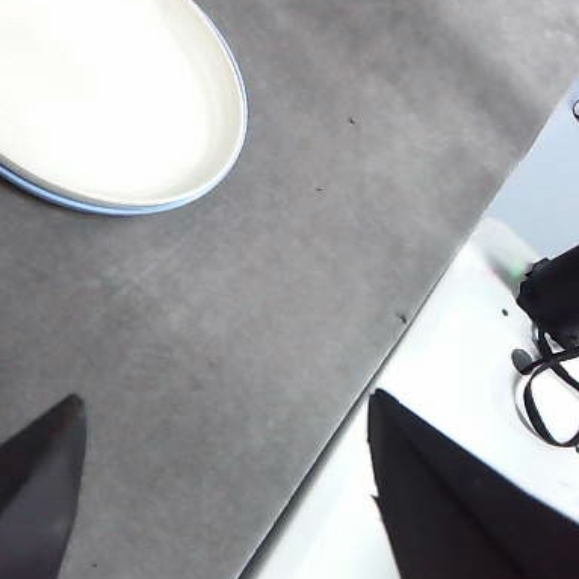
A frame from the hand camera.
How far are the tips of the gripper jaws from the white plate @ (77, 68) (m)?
0.357 m
